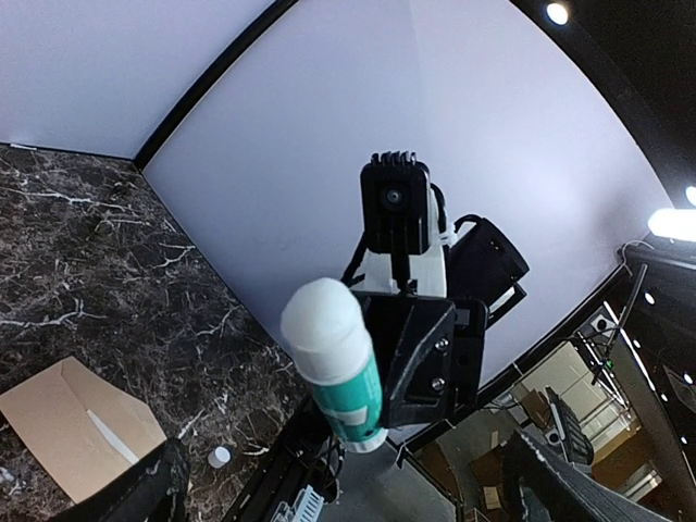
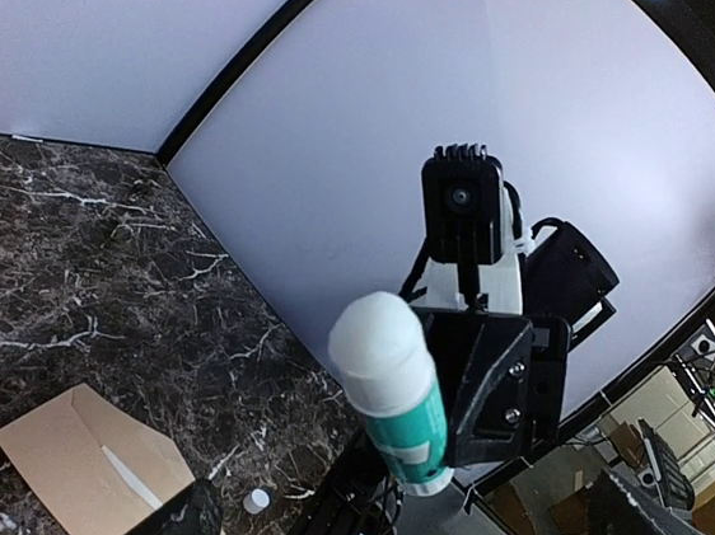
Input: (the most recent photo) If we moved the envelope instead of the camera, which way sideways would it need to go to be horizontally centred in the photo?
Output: right
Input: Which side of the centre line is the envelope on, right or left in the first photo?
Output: left
